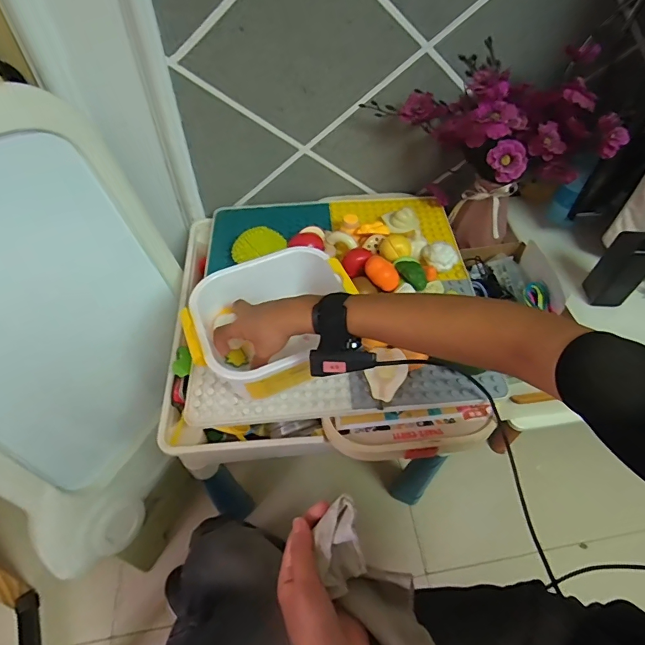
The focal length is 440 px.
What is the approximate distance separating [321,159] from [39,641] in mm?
982

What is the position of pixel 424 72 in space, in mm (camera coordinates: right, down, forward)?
(160, -393, 656)

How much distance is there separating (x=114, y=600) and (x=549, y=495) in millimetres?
938

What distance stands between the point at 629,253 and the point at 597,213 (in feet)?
0.352

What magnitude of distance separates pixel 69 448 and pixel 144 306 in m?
0.242

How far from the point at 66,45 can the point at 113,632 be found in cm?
95.8

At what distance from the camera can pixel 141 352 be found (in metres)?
0.784

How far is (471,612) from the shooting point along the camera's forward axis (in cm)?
43.0

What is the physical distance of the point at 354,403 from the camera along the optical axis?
0.566 metres

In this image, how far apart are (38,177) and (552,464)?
3.676ft

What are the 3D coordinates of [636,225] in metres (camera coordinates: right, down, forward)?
(0.502, -0.155, 0.658)

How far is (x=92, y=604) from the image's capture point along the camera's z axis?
871 mm

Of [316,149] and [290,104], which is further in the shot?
[316,149]

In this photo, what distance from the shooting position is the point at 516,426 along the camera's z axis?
0.900 m

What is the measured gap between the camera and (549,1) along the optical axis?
548 mm

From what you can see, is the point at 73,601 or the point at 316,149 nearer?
the point at 316,149

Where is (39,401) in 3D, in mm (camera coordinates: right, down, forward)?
(-405, 112, 661)

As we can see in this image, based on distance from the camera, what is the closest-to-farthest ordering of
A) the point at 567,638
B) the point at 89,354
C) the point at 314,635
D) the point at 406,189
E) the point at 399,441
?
1. the point at 314,635
2. the point at 567,638
3. the point at 399,441
4. the point at 89,354
5. the point at 406,189

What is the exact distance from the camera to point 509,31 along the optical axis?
592mm

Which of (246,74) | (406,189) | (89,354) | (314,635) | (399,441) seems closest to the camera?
(314,635)

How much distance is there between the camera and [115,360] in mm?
750

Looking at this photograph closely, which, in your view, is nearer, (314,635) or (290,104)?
(314,635)

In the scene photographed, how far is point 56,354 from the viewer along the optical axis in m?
0.675
